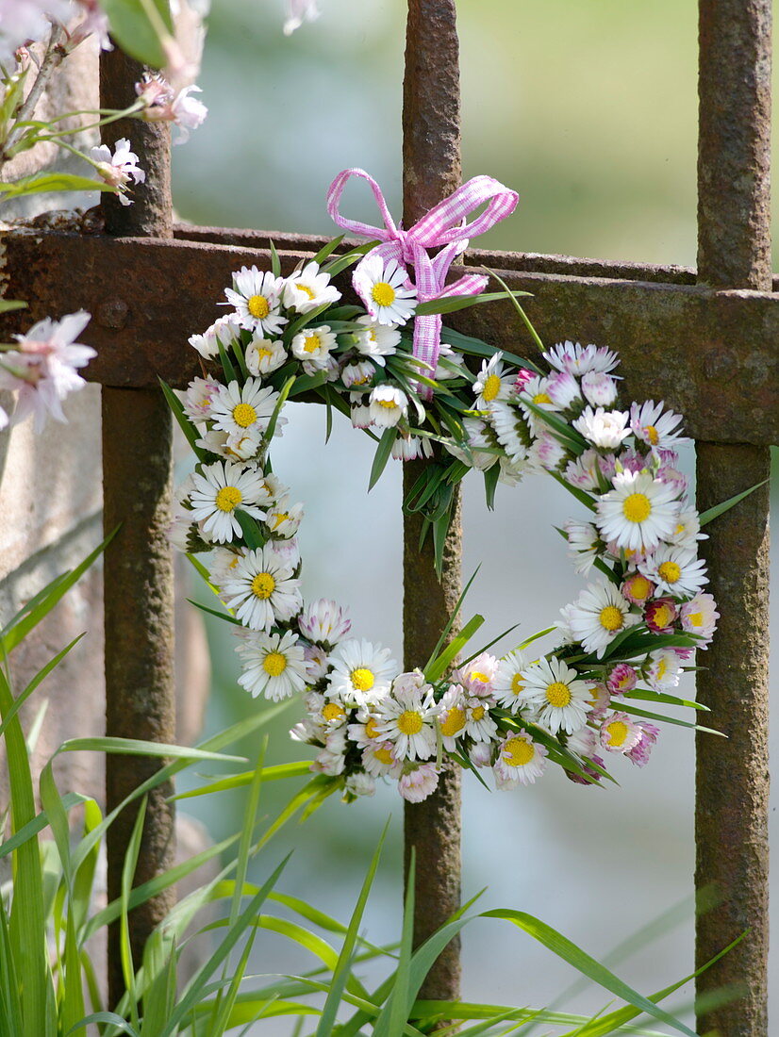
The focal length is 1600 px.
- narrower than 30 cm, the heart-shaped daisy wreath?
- yes
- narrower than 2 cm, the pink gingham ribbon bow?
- no
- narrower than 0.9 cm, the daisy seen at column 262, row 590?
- no
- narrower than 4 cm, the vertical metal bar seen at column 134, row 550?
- yes
